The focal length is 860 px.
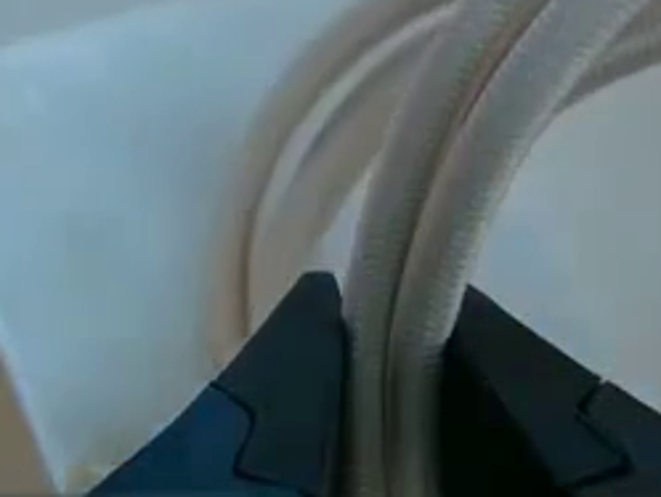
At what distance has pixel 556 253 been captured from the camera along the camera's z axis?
154mm

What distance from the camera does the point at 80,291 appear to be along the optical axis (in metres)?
0.161

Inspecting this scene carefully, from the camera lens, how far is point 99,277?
161mm

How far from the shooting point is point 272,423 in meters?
0.069

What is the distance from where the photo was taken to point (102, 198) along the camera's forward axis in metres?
0.160

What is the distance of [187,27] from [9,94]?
0.035m

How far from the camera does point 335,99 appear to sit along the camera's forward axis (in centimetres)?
14.6

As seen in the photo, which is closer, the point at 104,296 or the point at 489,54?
the point at 489,54

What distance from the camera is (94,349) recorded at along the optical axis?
162mm

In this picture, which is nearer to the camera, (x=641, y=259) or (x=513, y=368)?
(x=513, y=368)

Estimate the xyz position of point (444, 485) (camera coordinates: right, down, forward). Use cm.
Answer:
(1.2, 2.5, 9.6)

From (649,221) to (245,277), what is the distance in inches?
2.83

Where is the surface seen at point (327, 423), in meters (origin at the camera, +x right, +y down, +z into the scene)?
(0.000, 0.014, 0.071)

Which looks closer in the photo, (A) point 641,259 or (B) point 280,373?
(B) point 280,373

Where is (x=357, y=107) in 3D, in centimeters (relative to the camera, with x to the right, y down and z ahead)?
(0.4, -2.4, 14.6)

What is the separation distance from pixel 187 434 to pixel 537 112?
4.5cm

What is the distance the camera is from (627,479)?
0.205 ft

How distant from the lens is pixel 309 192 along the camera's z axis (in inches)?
5.90

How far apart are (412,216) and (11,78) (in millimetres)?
98

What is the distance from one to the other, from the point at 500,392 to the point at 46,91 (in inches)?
4.42

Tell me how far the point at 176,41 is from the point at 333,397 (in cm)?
10.2
